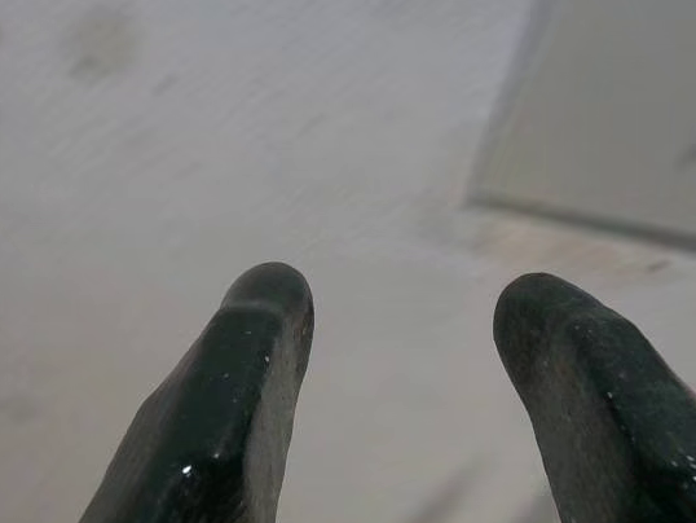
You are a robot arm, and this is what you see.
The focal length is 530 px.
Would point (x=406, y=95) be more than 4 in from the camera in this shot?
yes
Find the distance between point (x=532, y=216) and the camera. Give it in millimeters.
about 210 mm
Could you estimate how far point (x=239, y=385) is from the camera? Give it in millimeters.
about 65 mm
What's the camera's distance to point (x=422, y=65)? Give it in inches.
about 7.1 in
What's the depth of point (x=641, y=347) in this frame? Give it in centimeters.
about 7.0 cm
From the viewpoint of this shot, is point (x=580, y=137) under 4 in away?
no
